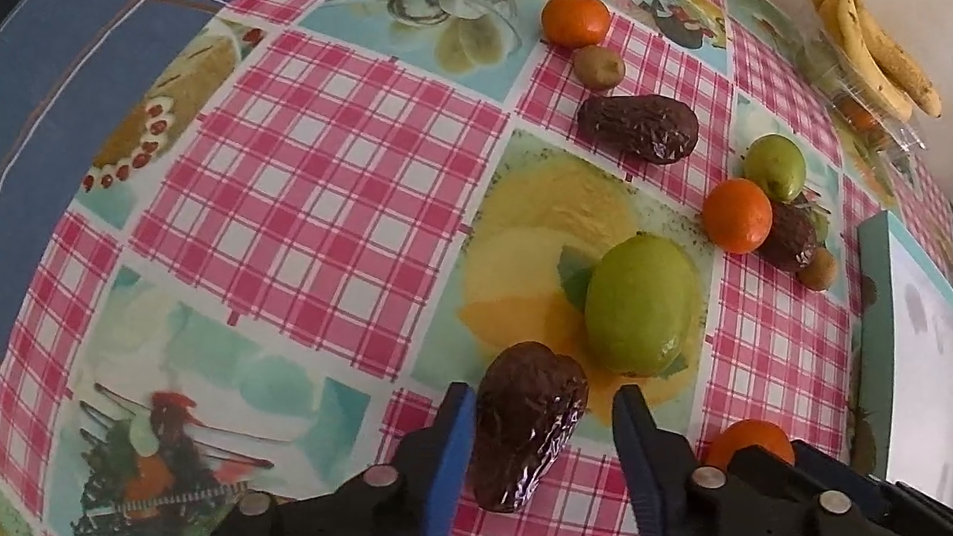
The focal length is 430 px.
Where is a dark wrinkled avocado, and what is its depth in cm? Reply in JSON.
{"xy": [530, 393], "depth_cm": 12.4}
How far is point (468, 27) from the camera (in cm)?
19.5
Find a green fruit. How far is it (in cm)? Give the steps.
Position in the image: (644, 290)
Edge pixels: (623, 374), (659, 237)
Span in pixels = sqrt((659 - 623)^2 + (374 - 237)^2) = 142 px
Real span: about 5.0 cm
Distance from the camera = focal length * real span / span in pixels = 430 * 5.0 / 142 = 15.1 cm
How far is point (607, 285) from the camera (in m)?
0.15
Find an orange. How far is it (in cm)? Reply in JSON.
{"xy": [738, 211], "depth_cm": 18.3}
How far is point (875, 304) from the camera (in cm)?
23.1
